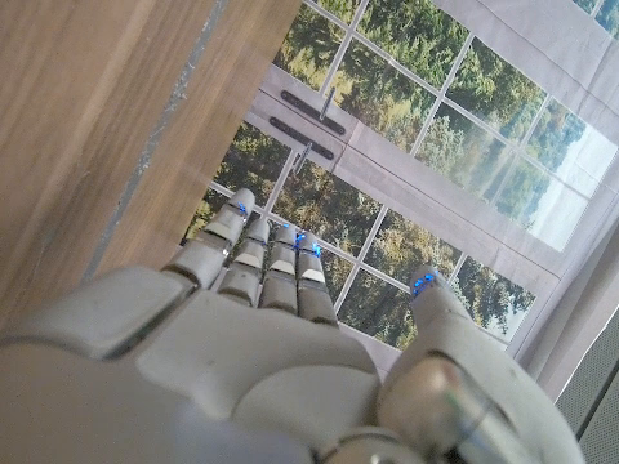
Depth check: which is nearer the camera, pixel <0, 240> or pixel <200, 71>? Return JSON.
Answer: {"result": "pixel <0, 240>"}
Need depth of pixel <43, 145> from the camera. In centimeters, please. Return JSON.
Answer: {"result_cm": 15.0}
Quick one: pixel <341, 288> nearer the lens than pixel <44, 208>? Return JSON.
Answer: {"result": false}
